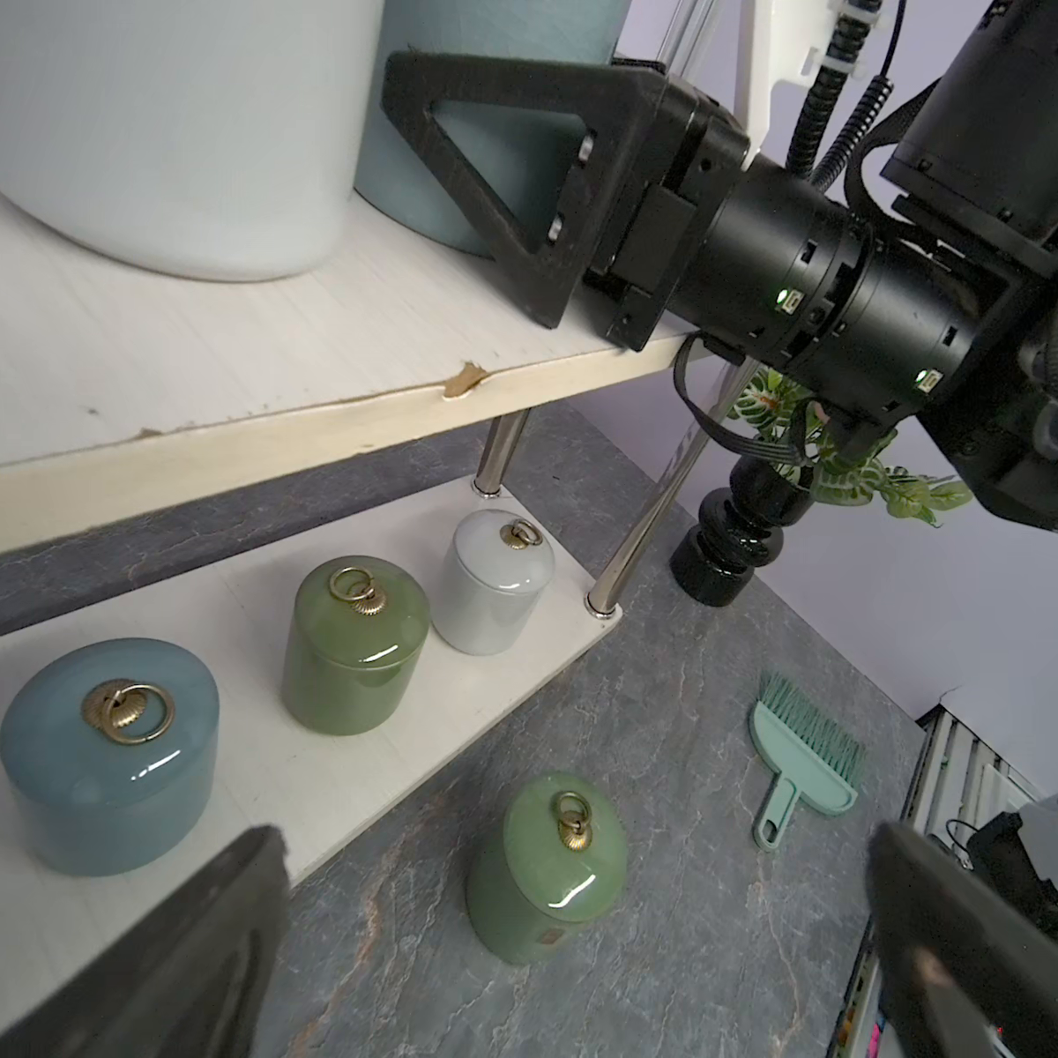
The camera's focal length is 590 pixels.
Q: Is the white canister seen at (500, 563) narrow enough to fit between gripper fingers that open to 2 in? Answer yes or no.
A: No.
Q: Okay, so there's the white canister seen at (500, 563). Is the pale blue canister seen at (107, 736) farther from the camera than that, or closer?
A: closer
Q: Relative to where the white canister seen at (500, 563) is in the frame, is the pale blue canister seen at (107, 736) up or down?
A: down
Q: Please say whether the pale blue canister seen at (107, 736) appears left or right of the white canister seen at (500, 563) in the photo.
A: left
